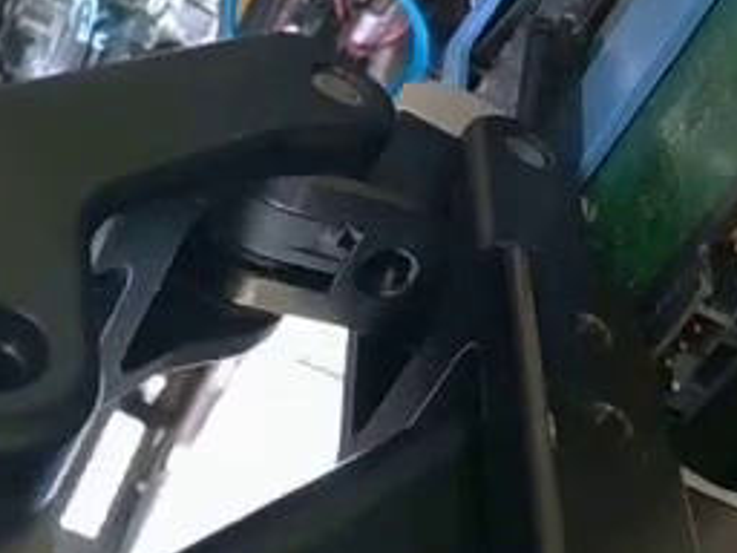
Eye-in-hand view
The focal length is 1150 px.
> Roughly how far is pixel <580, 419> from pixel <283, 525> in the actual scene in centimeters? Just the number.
2.2
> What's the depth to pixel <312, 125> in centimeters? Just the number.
10.6
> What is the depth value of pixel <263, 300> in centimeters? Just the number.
11.0
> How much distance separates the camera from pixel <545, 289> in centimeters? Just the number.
9.4
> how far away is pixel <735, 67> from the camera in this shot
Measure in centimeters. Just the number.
11.0
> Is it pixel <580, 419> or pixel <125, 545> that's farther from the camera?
pixel <125, 545>
